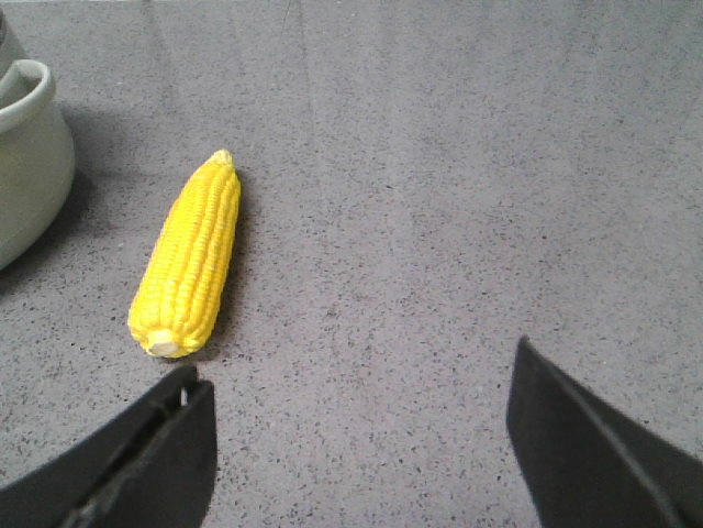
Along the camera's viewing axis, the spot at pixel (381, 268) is 0.385 m out.
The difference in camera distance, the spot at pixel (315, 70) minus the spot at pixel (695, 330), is 0.228 m.
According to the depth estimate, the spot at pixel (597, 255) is 0.388 m from the camera.
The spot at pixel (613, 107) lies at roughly 0.511 m from the camera.
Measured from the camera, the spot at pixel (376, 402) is 0.317 m away.
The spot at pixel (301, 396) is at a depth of 0.321 m.
